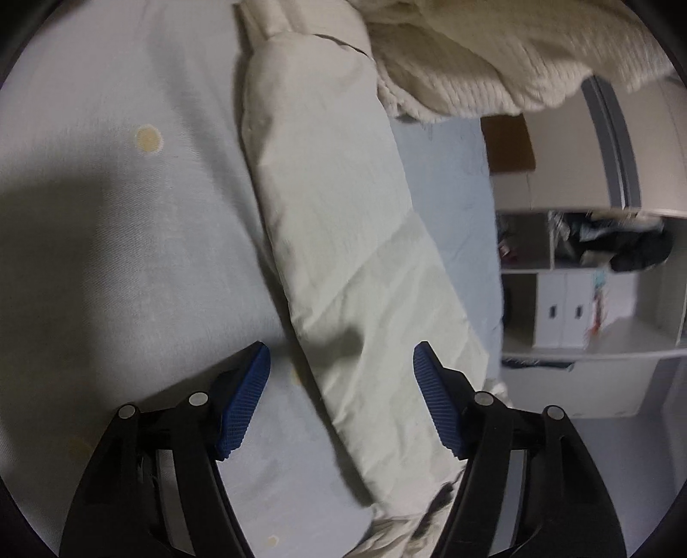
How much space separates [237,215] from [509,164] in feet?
3.394

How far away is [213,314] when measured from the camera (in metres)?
0.105

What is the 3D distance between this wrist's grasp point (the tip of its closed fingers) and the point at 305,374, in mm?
31

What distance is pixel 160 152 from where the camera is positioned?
8.1 centimetres

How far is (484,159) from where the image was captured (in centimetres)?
77.1

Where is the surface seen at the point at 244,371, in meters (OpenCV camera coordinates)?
(-0.036, 0.033, 0.088)

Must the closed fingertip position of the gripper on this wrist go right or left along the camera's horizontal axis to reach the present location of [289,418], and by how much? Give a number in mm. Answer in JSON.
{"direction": "left", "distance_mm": 30}

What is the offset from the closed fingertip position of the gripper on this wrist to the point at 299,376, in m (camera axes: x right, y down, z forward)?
(-0.024, 0.018, 0.010)

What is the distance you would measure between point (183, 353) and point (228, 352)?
0.022 metres

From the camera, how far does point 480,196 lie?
2.146 ft

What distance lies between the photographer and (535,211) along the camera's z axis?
3.765 feet

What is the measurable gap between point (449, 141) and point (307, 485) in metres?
0.602

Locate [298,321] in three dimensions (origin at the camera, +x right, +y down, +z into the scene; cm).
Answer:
(-2.2, 2.0, 12.8)

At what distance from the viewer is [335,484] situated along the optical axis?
163 mm

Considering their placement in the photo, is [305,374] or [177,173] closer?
[177,173]

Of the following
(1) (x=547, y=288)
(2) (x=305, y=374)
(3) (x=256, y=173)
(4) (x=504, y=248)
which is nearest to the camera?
(3) (x=256, y=173)

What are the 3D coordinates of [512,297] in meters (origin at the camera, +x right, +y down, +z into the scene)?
(1.344, 0.125, 1.767)

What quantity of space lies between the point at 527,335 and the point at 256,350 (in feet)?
6.425

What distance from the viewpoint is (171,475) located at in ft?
0.230

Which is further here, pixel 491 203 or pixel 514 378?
pixel 514 378

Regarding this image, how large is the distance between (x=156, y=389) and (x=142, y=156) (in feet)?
0.306

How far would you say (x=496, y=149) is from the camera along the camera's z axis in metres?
0.786

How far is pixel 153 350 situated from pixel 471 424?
116 mm

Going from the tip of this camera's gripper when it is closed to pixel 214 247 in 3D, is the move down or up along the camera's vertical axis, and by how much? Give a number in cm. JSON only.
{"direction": "up", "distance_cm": 5.0}

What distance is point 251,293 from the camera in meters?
0.120

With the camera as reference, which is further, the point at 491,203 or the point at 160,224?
the point at 491,203

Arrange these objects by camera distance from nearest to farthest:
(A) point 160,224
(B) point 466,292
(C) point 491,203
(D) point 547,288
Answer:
(A) point 160,224 < (B) point 466,292 < (C) point 491,203 < (D) point 547,288
